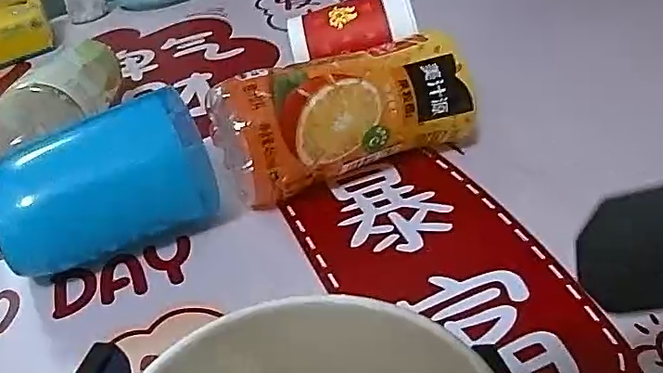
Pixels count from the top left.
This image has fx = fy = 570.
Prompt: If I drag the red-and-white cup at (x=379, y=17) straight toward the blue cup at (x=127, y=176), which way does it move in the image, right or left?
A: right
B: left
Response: B

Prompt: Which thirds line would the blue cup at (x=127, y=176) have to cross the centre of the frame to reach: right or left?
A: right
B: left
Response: A

